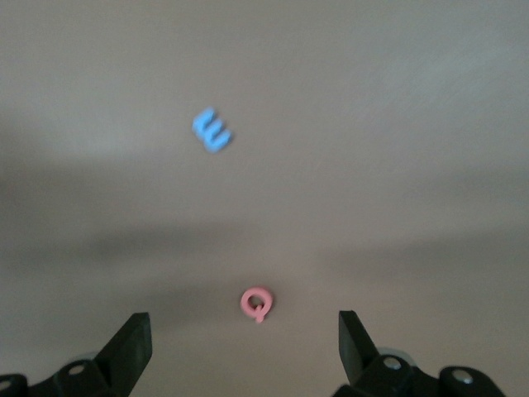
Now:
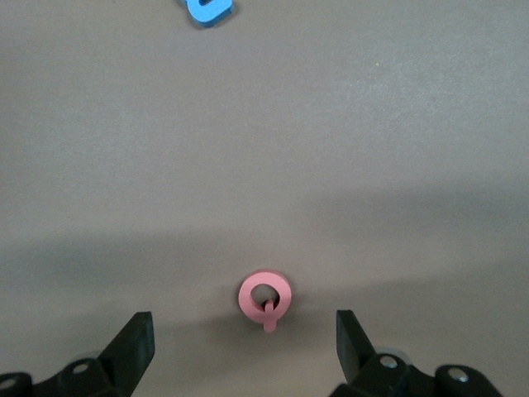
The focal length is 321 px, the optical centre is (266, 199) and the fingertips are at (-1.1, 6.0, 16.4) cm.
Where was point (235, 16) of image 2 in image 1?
[229, 147]
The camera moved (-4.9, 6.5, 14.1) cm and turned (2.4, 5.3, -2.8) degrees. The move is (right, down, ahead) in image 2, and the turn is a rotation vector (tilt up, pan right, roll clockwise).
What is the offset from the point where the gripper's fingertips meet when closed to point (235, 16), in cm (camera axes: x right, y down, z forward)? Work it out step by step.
Match in image 1: (229, 147)
Lens distortion: small
Corrected for the turn = (229, 147) rotated by (-2.4, -5.3, 2.8) degrees = (201, 158)
Disparity in y = 158 - 16 = 142 px
Pixels from centre = 158 - 199 = -41 px
Depth = (focal length * move down - pixels from centre * move ahead) / disparity = (321 * 6.5 - (-41) * 14.1) / 142 = (2086.5 - (-578.1)) / 142 = 2664.6 / 142 = 18.8 cm
Right of the camera = (x - centre x) * depth / focal length = (235 - 266) * 18.8 / 321 = -1.8 cm
Down from the camera = (y - centre y) * depth / focal length = (16 - 199) * 18.8 / 321 = -10.7 cm
Offset = (right, down, depth) - fingertips = (-1.8, -10.7, 18.8) - (-1.1, 6.0, 16.4) = (-0.7, -16.7, 2.4) cm
Would the fingertips close on that exact spot? no
